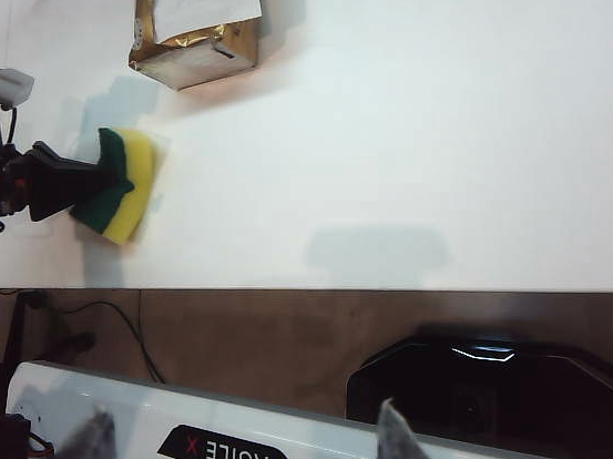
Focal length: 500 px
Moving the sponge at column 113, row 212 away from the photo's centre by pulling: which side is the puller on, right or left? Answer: left
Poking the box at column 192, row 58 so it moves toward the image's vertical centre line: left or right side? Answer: left
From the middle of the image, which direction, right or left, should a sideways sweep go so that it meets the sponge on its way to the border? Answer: left
